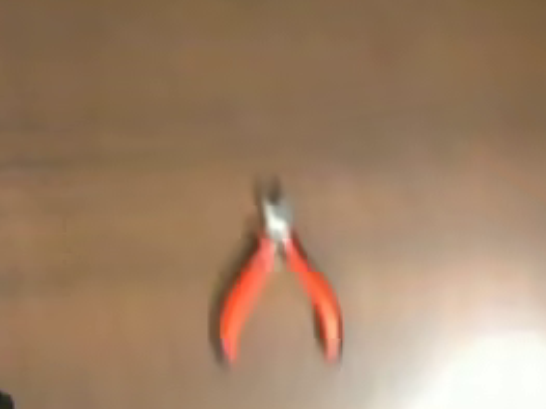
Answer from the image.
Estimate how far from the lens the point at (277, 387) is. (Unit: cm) 42.0 centimeters
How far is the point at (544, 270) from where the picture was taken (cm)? 41.9 centimeters
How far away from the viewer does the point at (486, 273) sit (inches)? 16.5 inches
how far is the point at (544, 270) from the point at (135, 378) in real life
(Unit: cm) 26.3 centimeters
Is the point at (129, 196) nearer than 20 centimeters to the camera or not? no
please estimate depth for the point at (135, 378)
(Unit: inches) 16.4 inches
